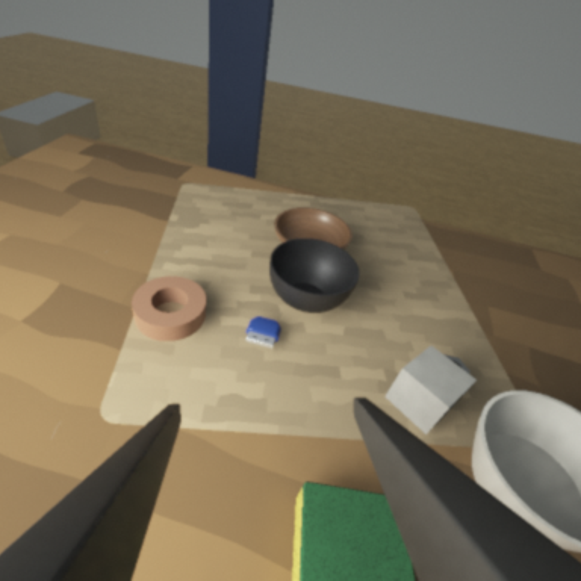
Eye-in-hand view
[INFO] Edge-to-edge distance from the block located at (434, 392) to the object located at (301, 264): 8 centimeters
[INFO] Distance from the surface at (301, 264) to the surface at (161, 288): 15 centimeters
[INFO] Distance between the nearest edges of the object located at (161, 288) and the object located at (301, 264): 6 centimeters
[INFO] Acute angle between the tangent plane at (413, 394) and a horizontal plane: 90°
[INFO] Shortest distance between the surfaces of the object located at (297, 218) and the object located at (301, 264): 1 centimeter
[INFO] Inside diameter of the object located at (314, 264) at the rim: 8 centimeters
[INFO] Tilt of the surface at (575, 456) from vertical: 20°
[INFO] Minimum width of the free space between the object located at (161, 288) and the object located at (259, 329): 4 centimeters
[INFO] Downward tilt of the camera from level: 42°
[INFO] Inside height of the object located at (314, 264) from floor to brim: 4 centimeters
